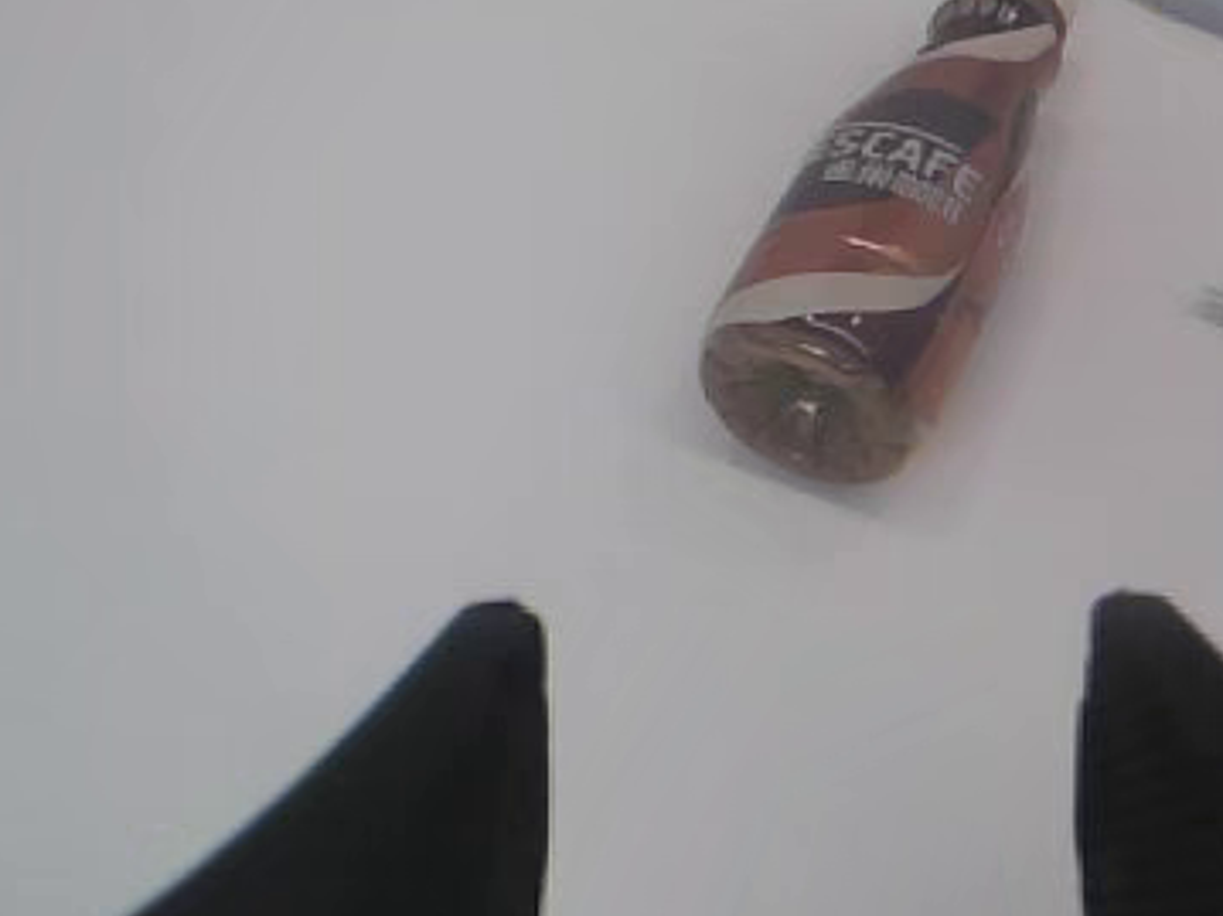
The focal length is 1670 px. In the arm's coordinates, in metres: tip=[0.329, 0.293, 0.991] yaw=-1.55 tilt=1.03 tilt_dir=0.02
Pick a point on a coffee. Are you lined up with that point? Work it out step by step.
Coffee: pixel (880, 240)
Where the gripper would land if it went straight down: below the picture
Offset right in the picture ≈ 0.018 m
Offset up in the picture ≈ 0.194 m
Picture right, in the arm's axes = (cos(yaw), sin(yaw)) = (cos(-1.55), sin(-1.55)) = (0.021, -1.000)
Picture up, in the arm's axes = (-sin(yaw), cos(yaw)) = (1.000, 0.021)
Move = offset right × picture right + offset up × picture up = 0.018 × (0.021, -1.000) + 0.194 × (1.000, 0.021) = (0.194, -0.014) m
New position = tip + move = (0.329, 0.293) + (0.194, -0.014) = (0.523, 0.279) m
Distance to move = √(0.194² + (-0.014)²) = 0.195 m
Lined up (within 0.02 m)? 0.195 ≥ 0.02, so no
